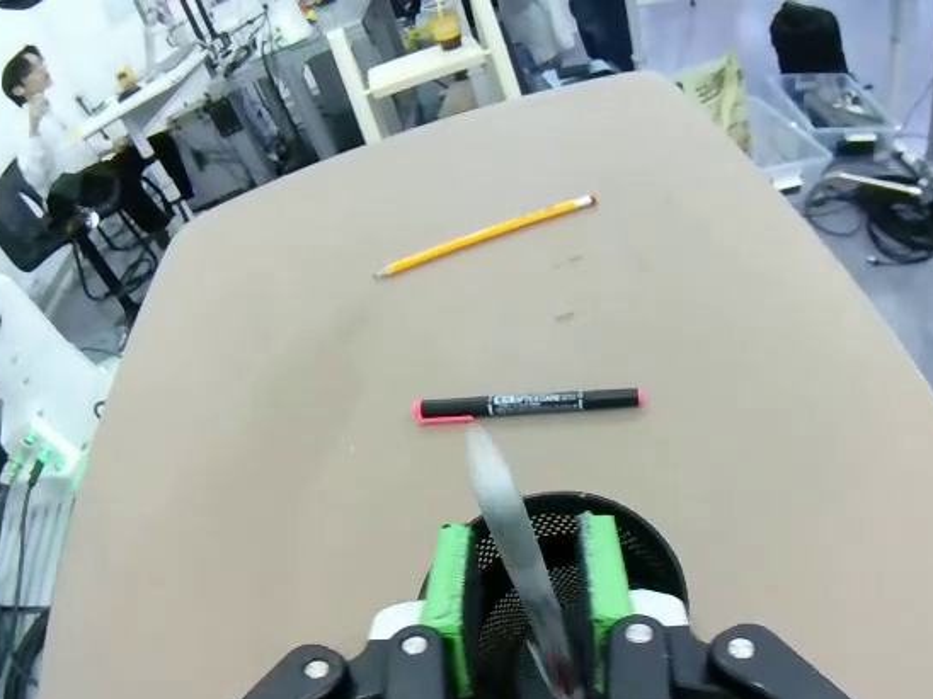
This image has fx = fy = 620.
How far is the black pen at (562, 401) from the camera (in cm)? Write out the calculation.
True span: about 13.3 cm
Opposite edges: (414, 413), (643, 396)
Apparent span = sqrt((643 - 414)^2 + (413 - 396)^2) = 230 px
Depth = focal length * true span / apparent span = 620 * 13.3 / 230 = 35.9 cm
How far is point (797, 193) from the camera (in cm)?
176.3
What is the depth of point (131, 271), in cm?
261.5
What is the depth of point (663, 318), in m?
0.369
